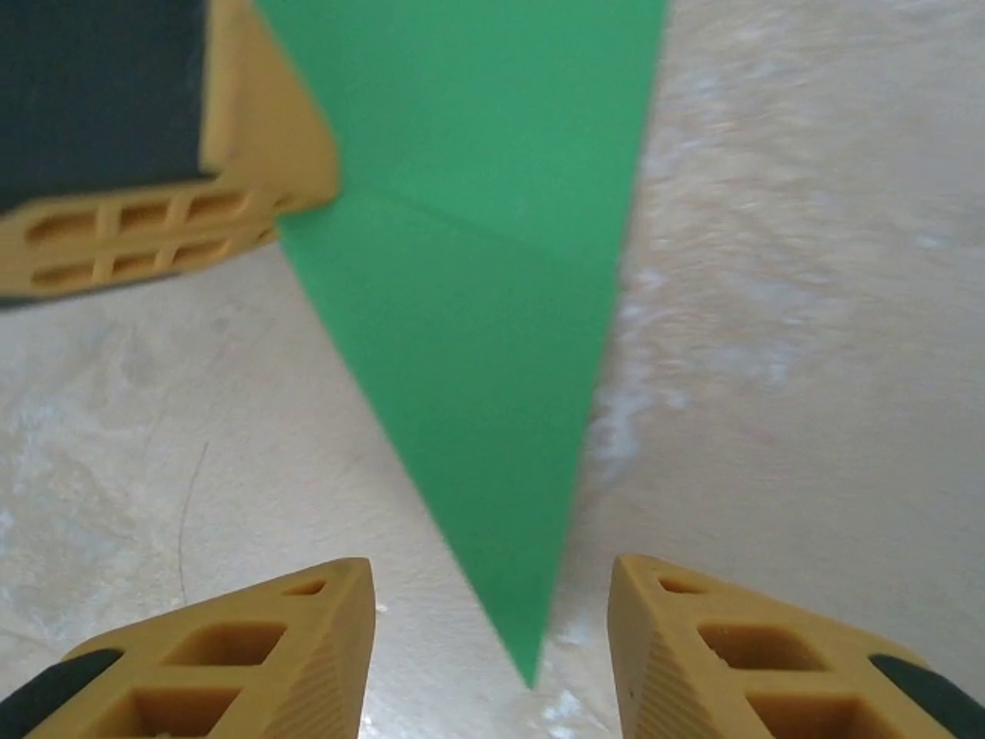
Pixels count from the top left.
Q1. The green paper at (x=459, y=270) - up or down from the gripper axis in the wrist image?
A1. Up.

Q2. The green paper at (x=459, y=270): how far in front of the fingers, along the direction the hand points?
A2. 7.4 cm.

Q3. What left-right shift would put the TCP in line with the green paper at (x=459, y=270)?
A3. 0.9 cm to the left.

